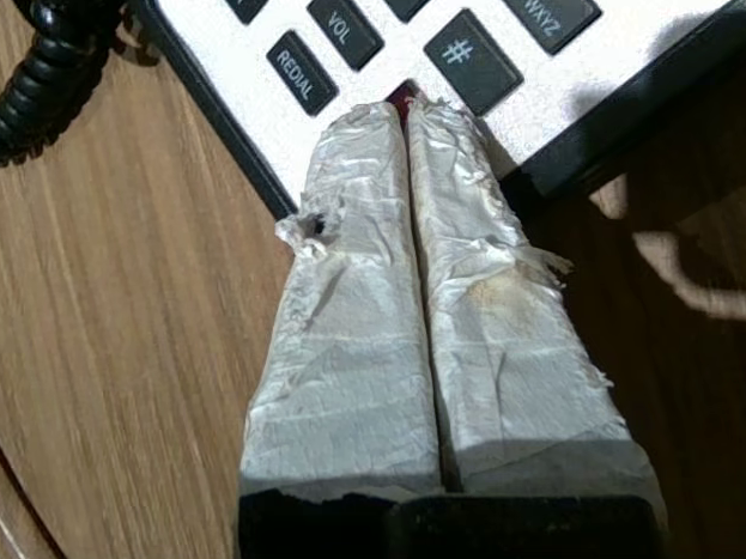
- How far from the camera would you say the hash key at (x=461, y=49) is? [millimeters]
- 124 mm.
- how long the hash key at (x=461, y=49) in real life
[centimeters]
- 1.5 cm.
